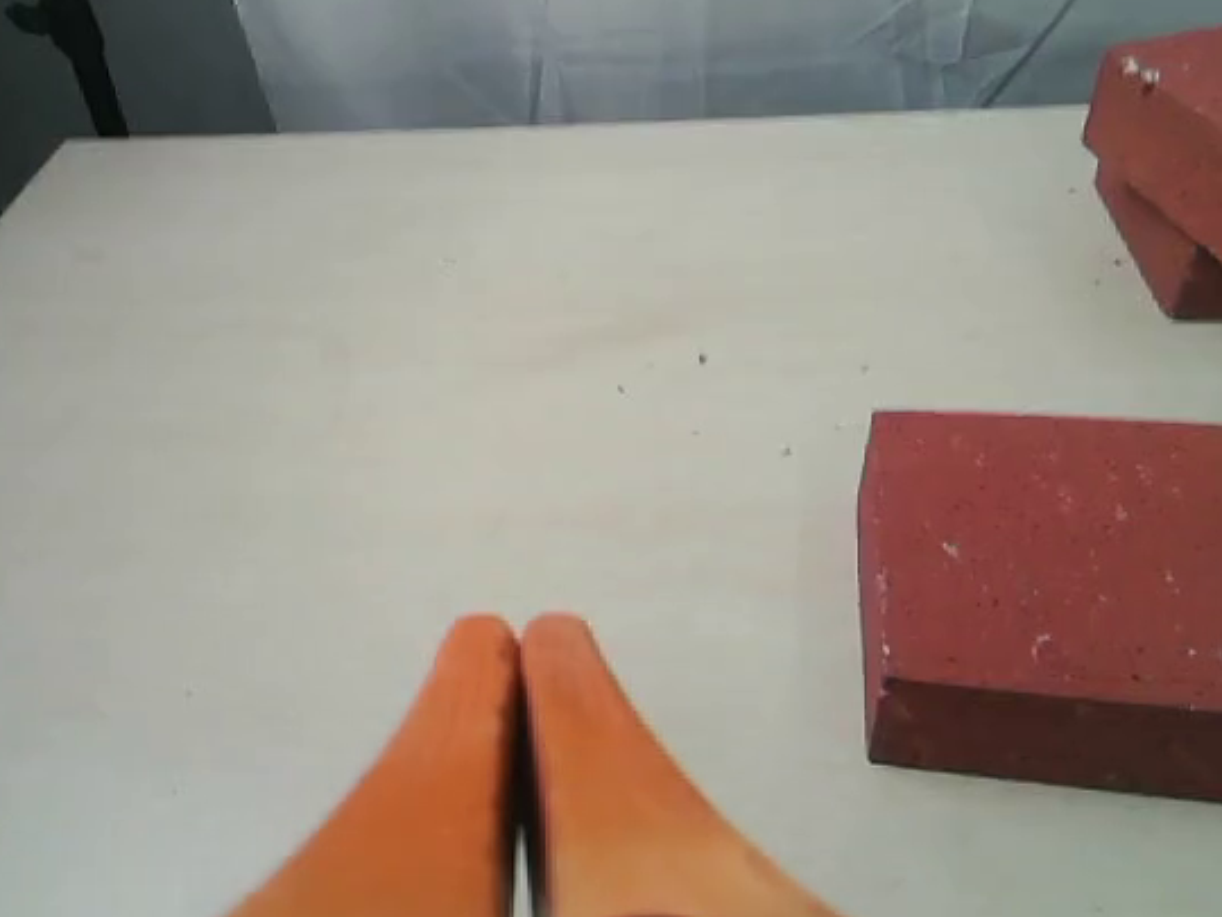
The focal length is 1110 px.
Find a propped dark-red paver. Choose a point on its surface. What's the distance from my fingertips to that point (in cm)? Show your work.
Where the fingertips would meet: at (522, 703), depth ≈ 12.0 cm
Propped dark-red paver: at (1048, 553), depth ≈ 35.1 cm
Forward = object depth − fingertip depth = 35.1 − 12.0 = 23.1 cm
Right of the fingertips ≈ 16.8 cm
Down from the fingertips ≈ 1.4 cm
Straight-line distance = √(forward² + right² + down²) = √(23.1² + 16.8² + 1.4²) = 28.6 cm
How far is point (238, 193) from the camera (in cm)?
67.0
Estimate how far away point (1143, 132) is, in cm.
47.7
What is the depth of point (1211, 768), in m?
0.33
